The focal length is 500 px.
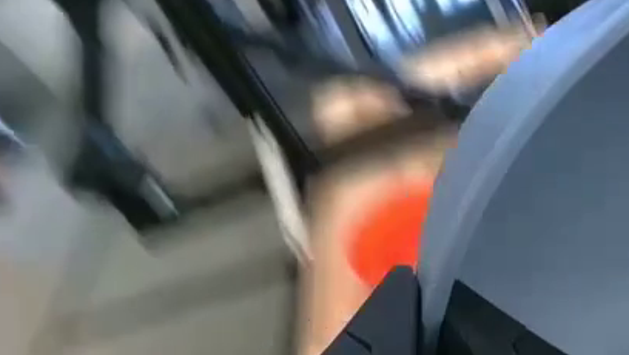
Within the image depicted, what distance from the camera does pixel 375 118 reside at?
64.9 centimetres

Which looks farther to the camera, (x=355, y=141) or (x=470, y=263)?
(x=355, y=141)

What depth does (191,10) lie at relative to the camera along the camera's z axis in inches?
20.58

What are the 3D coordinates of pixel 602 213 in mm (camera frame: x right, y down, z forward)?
(70, 9, 115)

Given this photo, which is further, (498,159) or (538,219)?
(538,219)

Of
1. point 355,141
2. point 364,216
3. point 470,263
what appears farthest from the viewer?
point 355,141

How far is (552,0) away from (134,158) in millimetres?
546

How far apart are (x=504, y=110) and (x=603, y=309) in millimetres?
75

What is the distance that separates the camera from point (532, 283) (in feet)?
0.380

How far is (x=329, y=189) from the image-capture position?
2.074 ft

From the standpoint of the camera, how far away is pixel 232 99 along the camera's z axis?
600 mm

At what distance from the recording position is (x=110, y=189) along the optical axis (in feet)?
2.334

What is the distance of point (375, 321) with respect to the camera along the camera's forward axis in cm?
7.6

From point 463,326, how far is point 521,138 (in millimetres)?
30

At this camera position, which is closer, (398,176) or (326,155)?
(398,176)

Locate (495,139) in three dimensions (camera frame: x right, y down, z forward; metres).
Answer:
(0.028, -0.006, 0.075)

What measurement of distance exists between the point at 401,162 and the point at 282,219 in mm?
156

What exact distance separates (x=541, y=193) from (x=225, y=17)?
18.63 inches

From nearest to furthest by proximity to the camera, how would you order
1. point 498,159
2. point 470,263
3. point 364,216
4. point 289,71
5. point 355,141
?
point 498,159 < point 470,263 < point 364,216 < point 289,71 < point 355,141

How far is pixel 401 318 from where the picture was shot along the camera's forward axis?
0.253ft

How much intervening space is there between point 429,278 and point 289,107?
1.767 feet

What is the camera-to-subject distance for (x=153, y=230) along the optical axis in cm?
75.9

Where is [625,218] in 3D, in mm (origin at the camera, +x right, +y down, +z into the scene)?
(77, 10, 116)
